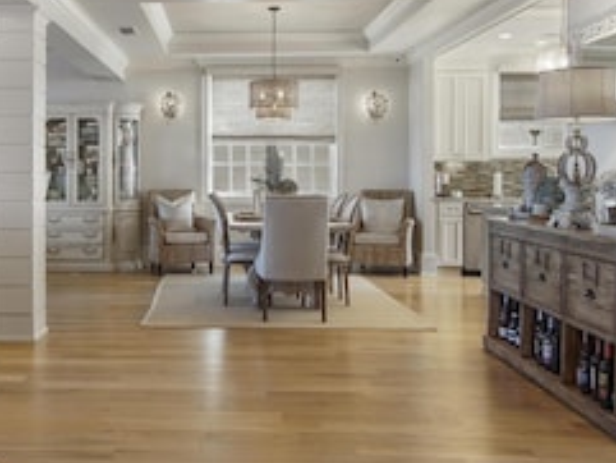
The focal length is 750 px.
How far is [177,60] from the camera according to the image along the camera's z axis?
29.3ft

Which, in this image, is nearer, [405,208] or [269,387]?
[269,387]

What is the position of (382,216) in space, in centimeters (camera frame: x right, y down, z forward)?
(81, -20, 900)

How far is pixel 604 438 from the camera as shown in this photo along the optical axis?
3677mm

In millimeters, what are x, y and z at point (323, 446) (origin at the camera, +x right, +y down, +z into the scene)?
(43, 920, 3354)

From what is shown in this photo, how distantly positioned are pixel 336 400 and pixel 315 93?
6.12m

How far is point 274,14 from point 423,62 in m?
2.04

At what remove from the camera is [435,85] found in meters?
9.09

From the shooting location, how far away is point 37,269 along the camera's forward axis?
5.19 meters

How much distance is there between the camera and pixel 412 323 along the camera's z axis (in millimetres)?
6016

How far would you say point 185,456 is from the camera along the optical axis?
3148mm

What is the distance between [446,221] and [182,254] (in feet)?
10.3

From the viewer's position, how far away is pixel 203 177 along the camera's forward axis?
369 inches

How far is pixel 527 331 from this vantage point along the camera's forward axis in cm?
477

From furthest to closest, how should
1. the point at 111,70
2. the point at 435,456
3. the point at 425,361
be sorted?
the point at 111,70, the point at 425,361, the point at 435,456

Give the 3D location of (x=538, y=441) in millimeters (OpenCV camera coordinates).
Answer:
(987, 918, 3597)

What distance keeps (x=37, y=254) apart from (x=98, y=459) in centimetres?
254

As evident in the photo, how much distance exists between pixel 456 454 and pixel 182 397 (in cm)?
139

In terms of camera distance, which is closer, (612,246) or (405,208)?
(612,246)

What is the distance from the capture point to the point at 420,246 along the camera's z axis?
9.04 metres

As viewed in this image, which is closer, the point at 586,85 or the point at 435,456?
the point at 435,456

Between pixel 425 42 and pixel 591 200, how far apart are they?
160 inches

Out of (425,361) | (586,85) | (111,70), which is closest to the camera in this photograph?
(586,85)
